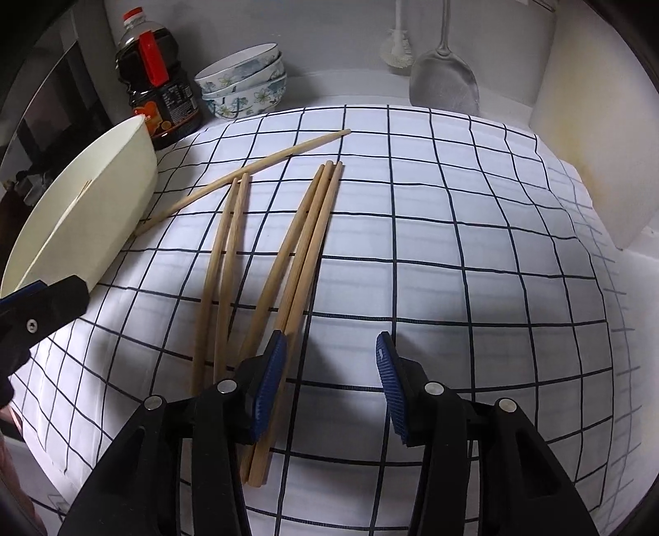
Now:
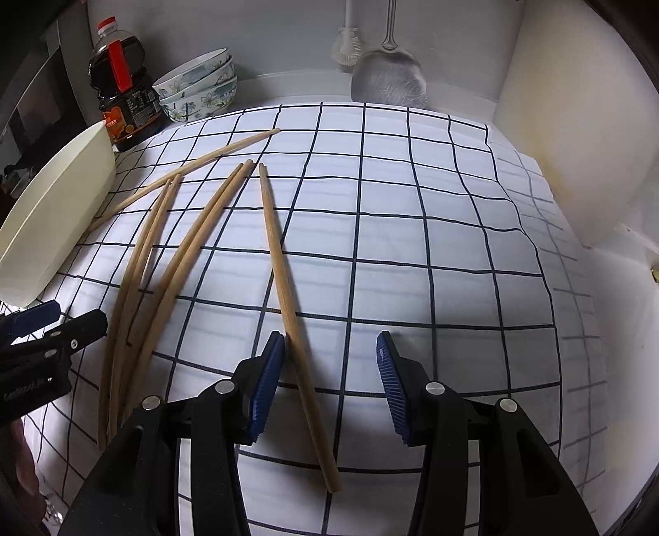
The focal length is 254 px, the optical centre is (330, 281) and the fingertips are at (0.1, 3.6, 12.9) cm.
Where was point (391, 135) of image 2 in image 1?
[454, 142]
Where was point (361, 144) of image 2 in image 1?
[431, 150]
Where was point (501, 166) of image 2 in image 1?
[550, 175]
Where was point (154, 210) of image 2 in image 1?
[226, 212]
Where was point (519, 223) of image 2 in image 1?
[574, 231]
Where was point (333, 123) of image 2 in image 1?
[402, 127]
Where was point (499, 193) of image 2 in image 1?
[555, 202]
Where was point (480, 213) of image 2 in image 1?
[545, 222]
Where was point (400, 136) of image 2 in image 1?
[463, 144]
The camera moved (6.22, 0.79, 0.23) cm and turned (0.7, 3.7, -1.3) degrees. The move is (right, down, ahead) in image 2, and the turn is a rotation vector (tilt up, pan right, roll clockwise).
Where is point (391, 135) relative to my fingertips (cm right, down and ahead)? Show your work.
Same point in image 1: (454, 142)
Lens distortion: too large to triangulate
Depth by eye ≈ 22.0 cm
Right of the camera ≈ 6.0 cm
Down from the camera ≈ -14.6 cm
Offset = (right, down, depth) − fingertips = (6.0, -14.6, 22.0) − (0.1, 3.6, 12.9) = (5.9, -18.2, 9.1) cm
If I closed now, would that point be between the fingertips? no
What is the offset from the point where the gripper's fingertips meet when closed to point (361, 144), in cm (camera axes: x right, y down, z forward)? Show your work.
Same point in image 1: (431, 150)
Lens distortion: too large to triangulate
Depth by eye ≈ 21.8 cm
Right of the camera ≈ 2.9 cm
Down from the camera ≈ -13.1 cm
Offset = (right, down, depth) − fingertips = (2.9, -13.1, 21.8) − (0.1, 3.6, 12.9) = (2.8, -16.7, 8.9) cm
If I closed now, would that point be between the fingertips? no
